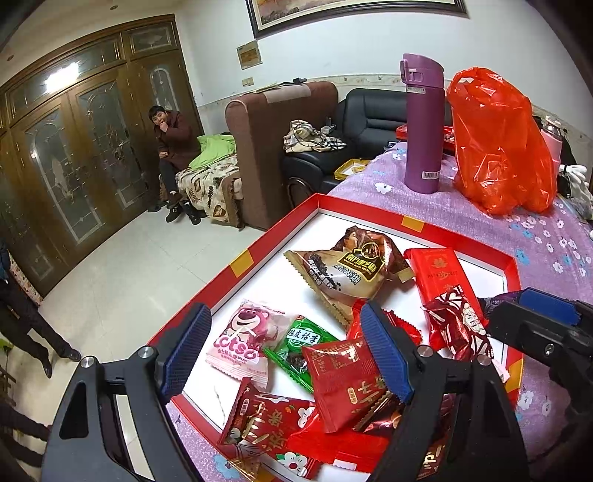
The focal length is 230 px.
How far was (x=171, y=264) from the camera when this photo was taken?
4.926 feet

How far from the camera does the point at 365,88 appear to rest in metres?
1.31

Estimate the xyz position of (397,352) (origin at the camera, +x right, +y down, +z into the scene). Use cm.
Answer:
(4.1, 4.0, 7.0)

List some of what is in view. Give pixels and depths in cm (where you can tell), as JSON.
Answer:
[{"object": "purple flask", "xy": [423, 122], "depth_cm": 25.1}, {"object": "red packet", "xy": [345, 382]}, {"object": "shallow red tray", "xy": [374, 211], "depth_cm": 24.3}, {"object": "red plastic bag", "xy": [500, 144]}]

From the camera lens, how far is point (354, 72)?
134.8 centimetres

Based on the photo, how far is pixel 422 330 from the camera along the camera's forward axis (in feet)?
0.49

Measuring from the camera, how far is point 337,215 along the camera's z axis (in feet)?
0.91

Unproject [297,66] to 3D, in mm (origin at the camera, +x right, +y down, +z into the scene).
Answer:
(102, -1554, 1561)

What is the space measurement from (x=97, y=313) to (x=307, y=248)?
1788 millimetres

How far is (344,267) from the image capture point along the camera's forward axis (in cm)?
16.8

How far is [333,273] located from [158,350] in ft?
0.42

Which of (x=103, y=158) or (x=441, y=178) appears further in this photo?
(x=103, y=158)

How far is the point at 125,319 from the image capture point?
45.33 inches

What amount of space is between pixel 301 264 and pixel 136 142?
2819 millimetres

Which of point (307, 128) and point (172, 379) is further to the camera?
point (307, 128)

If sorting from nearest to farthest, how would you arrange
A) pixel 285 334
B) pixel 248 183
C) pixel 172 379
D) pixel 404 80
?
pixel 172 379 → pixel 285 334 → pixel 404 80 → pixel 248 183

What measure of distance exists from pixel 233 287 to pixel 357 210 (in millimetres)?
162

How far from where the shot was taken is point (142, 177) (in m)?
2.26
